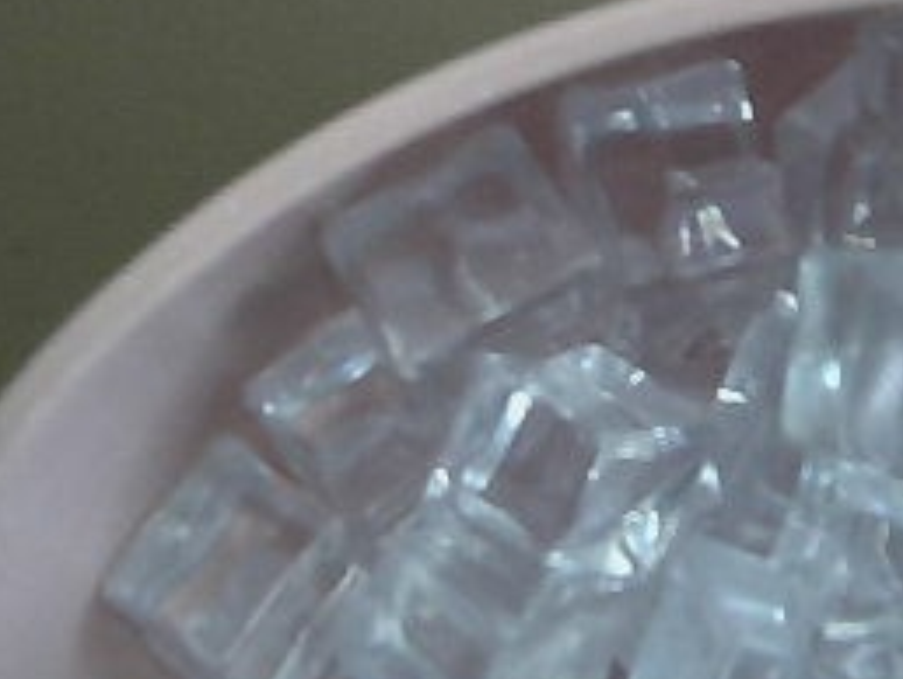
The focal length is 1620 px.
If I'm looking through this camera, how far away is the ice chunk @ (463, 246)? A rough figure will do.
Around 17 centimetres.

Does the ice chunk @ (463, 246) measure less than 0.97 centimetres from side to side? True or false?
false

